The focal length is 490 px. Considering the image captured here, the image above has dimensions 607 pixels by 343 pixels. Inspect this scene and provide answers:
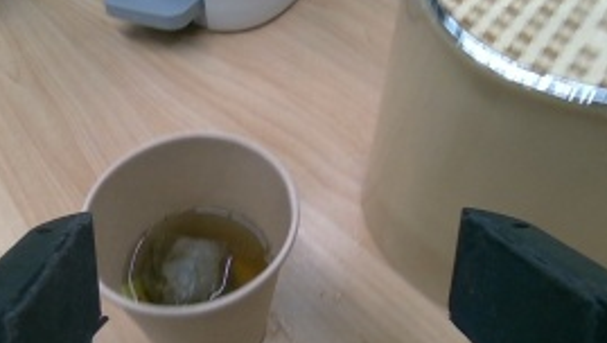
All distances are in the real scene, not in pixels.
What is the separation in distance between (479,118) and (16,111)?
0.931ft

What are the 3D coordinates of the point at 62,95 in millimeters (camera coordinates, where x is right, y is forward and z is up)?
(-164, 317, 52)

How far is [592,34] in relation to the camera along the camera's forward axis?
20.2 centimetres

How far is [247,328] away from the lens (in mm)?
176

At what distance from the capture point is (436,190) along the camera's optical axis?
7.59 inches

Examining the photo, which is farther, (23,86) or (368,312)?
(23,86)

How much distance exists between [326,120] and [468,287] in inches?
8.87

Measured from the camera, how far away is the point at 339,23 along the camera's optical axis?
15.25 inches

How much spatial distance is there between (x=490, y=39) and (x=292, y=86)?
159mm

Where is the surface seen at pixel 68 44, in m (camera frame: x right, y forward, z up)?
(-0.177, 0.355, 0.097)

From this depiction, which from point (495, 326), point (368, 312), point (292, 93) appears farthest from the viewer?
point (292, 93)

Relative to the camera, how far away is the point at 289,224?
0.534 ft

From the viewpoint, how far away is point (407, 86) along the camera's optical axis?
0.619ft

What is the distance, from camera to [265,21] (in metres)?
0.379

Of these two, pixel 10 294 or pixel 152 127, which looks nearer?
pixel 10 294

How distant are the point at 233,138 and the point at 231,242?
0.044 metres

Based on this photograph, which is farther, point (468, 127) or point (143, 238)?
point (143, 238)

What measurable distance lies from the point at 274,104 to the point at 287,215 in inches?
6.50

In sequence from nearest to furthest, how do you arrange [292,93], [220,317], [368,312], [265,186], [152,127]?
[220,317], [265,186], [368,312], [152,127], [292,93]

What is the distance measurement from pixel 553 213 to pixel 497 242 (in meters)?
0.094

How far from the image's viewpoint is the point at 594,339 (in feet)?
0.228

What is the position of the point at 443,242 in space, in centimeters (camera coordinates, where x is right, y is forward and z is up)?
(5.6, 20.7, -2.9)

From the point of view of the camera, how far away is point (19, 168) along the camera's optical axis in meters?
0.273
